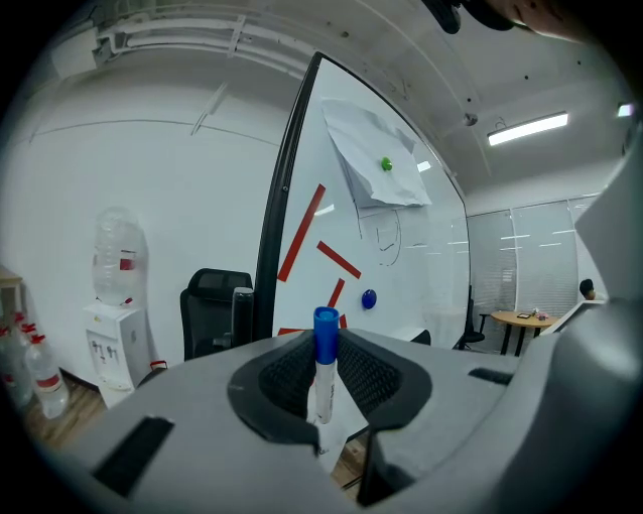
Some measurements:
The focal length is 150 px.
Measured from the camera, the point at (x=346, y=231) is 205 millimeters away.
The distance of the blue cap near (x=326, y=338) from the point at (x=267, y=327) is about 70 millimeters.
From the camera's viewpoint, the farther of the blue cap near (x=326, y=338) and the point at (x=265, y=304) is the point at (x=265, y=304).
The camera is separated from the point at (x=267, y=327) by 143 millimeters.
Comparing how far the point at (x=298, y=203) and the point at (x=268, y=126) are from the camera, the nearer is the point at (x=298, y=203).
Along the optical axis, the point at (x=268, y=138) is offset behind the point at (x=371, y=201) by 831 millimeters.
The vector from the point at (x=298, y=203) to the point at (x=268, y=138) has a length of 1335 millimeters.
